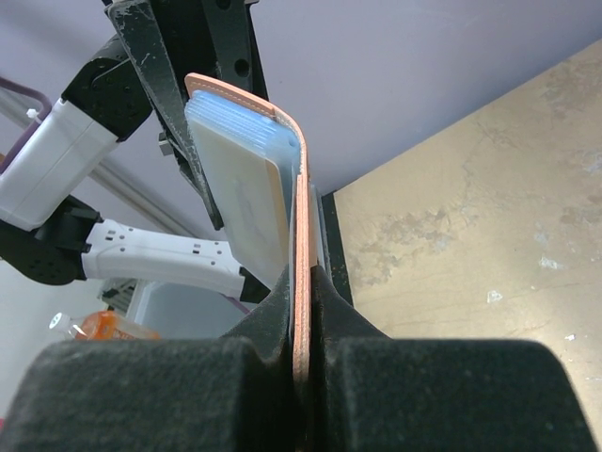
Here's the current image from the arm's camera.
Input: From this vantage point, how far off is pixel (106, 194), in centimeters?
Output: Maybe 72.8 centimeters.
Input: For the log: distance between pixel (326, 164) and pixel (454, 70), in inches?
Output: They're about 11.1 inches apart.
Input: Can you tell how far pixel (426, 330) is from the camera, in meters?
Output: It's roughly 0.457 meters from the lens.
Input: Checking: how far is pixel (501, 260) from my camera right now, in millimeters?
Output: Pixel (501, 260) sits about 450 millimeters away.
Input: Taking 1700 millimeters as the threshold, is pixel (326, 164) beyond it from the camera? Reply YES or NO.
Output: NO
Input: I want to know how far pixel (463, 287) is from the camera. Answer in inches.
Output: Close to 18.1 inches.
